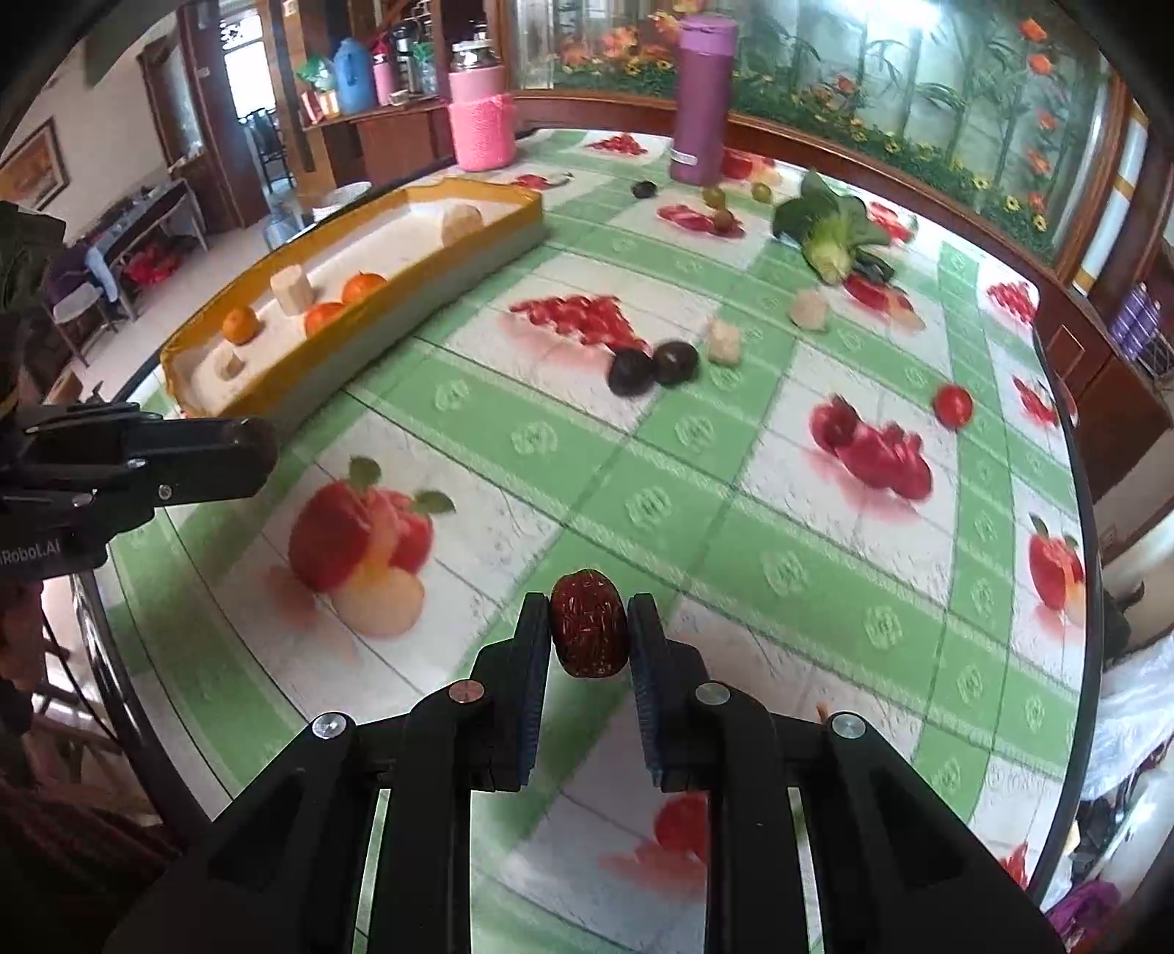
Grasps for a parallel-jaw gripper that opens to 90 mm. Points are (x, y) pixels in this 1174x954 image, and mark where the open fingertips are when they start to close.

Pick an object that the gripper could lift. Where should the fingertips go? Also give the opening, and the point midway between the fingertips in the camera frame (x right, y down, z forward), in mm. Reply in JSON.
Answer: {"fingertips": [[785, 296], [827, 346]], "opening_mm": 58, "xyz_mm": [156, -119, 273]}

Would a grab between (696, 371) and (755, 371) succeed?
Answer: No

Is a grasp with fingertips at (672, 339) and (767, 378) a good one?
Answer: Yes

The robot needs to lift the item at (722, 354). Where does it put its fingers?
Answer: [[688, 343], [754, 365]]

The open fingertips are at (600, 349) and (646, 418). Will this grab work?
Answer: Yes

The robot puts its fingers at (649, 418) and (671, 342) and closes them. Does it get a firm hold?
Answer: Yes

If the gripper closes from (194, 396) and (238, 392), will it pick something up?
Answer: No

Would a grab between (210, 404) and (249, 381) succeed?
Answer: No

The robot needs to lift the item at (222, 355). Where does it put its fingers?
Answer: [[205, 387], [257, 352]]

